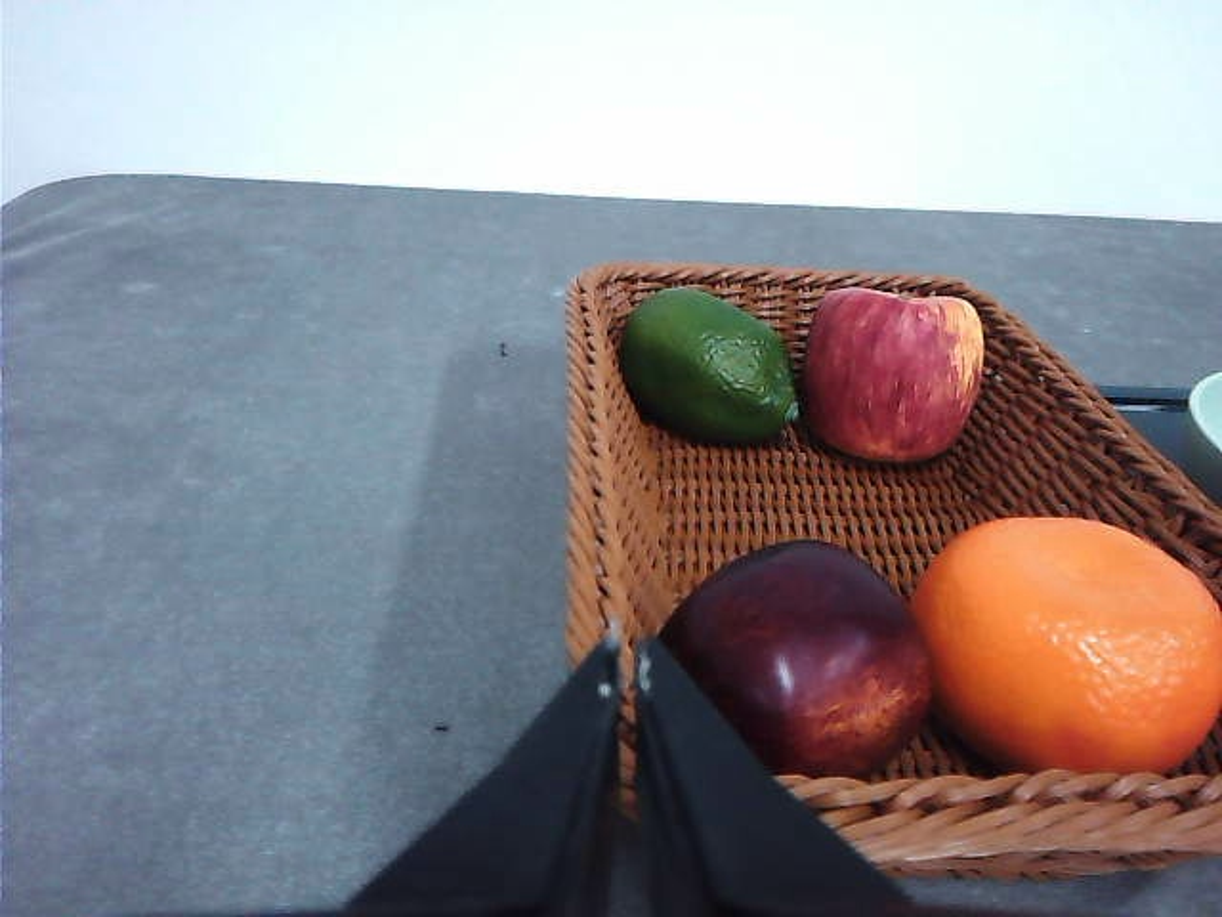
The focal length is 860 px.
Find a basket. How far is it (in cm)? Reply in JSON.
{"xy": [663, 507], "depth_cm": 33.3}
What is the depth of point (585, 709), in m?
0.102
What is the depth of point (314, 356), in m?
0.441
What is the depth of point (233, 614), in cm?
28.7
